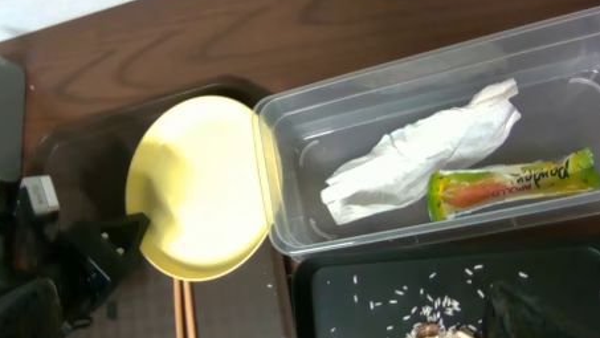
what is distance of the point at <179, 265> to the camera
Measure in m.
0.437 metres

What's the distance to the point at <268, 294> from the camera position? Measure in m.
0.418 metres

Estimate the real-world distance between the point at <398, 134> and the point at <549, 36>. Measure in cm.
14.4 centimetres

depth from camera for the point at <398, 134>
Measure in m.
0.408 metres

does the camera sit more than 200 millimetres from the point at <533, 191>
yes

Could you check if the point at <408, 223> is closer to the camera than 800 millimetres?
yes

